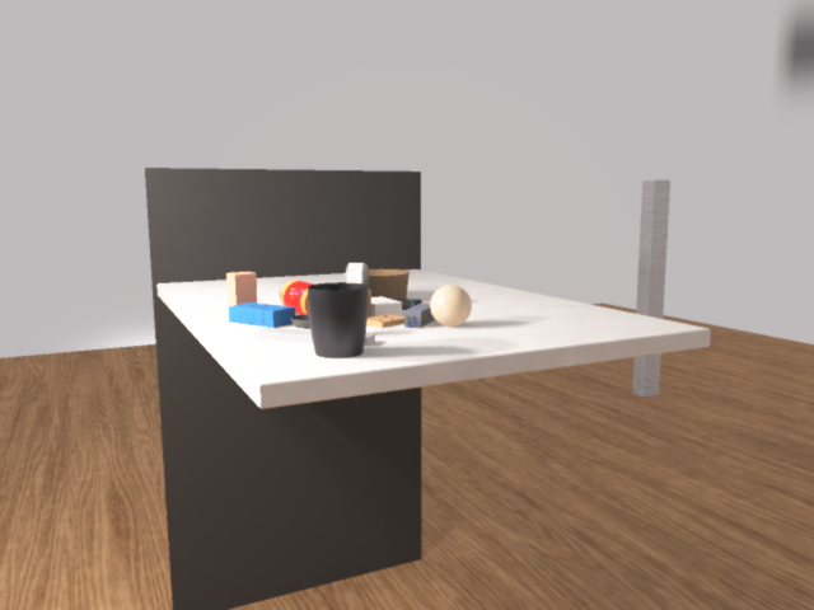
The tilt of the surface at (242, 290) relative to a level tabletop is 90°.
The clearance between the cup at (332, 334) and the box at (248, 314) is 17.9 centimeters.
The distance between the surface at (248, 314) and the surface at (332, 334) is 29.4 centimeters.
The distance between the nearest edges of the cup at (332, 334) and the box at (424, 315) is 16.5 centimeters.
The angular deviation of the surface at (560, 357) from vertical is 0°.
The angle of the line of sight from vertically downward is 81°.
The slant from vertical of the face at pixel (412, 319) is 0°.
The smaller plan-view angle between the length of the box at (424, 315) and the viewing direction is 19°.
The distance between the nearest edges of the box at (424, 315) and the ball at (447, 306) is 0.8 centimeters.
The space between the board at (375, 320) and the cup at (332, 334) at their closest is 14.8 centimeters.
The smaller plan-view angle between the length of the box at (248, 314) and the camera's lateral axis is 32°.
